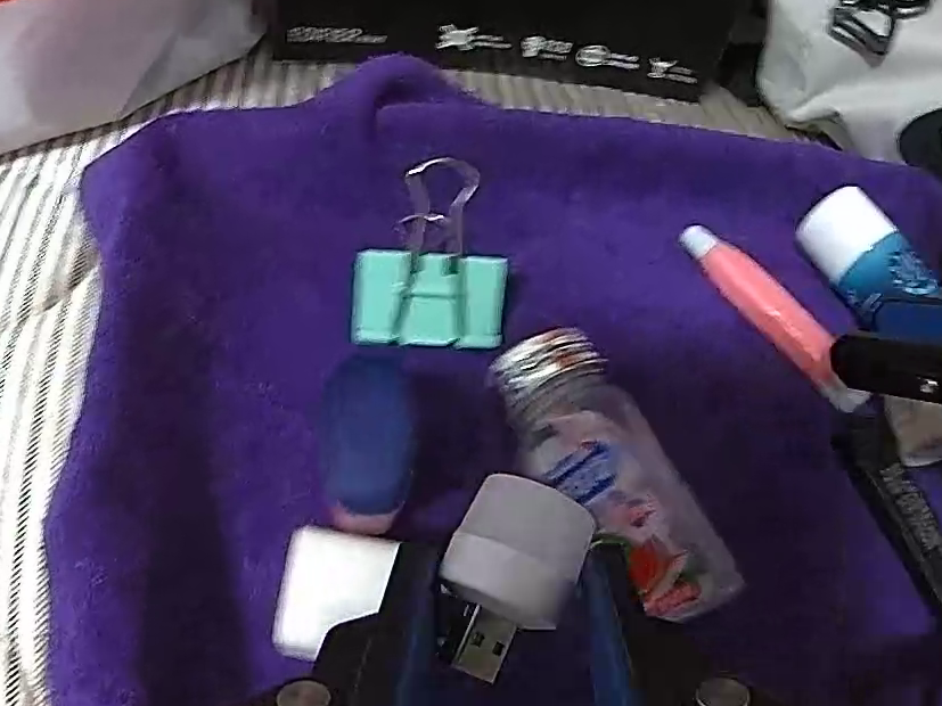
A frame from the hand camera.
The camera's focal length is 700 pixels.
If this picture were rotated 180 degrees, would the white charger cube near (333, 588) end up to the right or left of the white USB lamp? right
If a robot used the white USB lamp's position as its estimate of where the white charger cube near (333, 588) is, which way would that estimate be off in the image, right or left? right
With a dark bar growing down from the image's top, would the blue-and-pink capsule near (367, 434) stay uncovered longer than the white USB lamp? no
